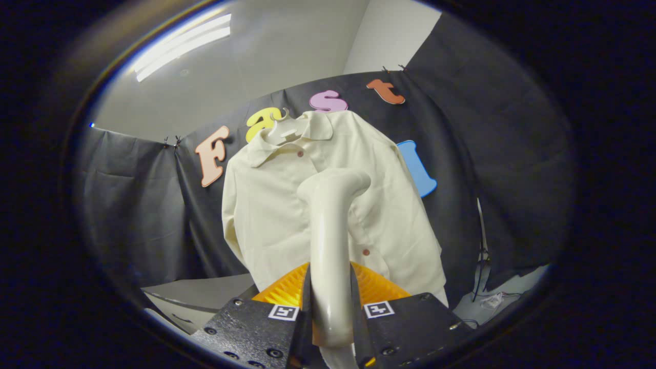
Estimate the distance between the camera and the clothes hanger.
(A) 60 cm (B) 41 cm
(B) 41 cm
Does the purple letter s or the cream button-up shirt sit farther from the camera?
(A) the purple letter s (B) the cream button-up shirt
(A) the purple letter s
